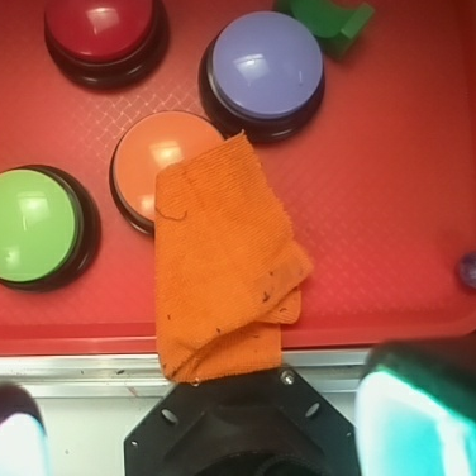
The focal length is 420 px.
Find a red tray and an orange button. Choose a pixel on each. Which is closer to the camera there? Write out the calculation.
Red tray: pixel (391, 204), depth ≈ 29.3 cm
Orange button: pixel (153, 160), depth ≈ 25.6 cm
Depths: 25.6 < 29.3
Closer: orange button
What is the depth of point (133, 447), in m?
0.257
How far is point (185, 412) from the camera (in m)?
0.260
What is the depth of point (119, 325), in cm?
28.5
